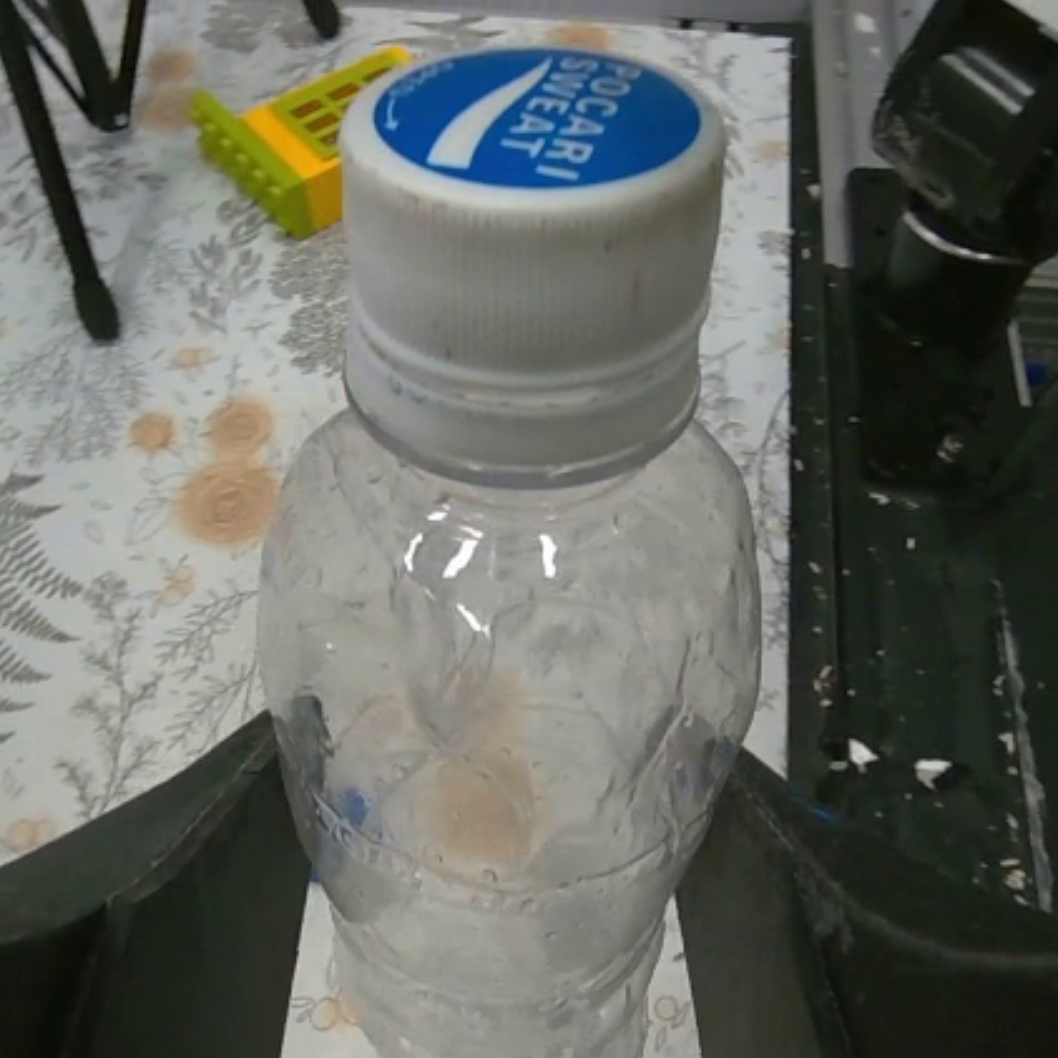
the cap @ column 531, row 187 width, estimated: 2.8cm
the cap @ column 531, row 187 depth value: 6.6cm
